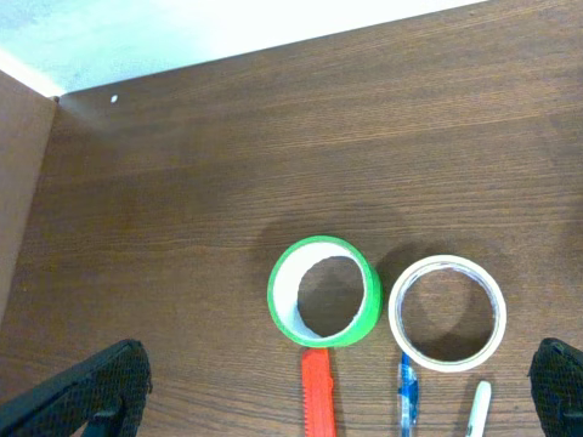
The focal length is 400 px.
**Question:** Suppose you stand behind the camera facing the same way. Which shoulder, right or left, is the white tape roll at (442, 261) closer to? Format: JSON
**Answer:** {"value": "right"}

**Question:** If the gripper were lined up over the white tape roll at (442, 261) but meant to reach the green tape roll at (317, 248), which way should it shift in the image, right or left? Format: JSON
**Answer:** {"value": "left"}

